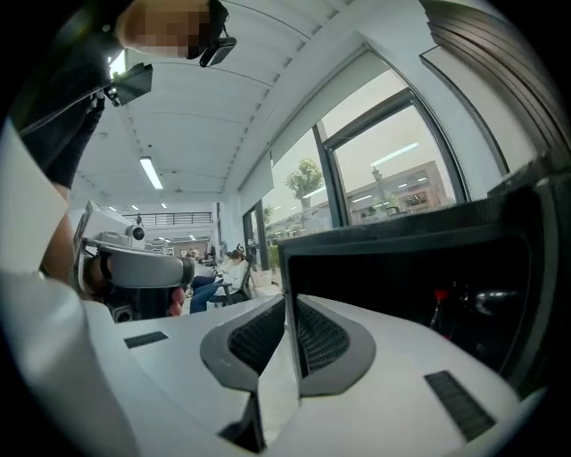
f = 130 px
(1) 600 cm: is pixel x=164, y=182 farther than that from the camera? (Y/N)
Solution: N.
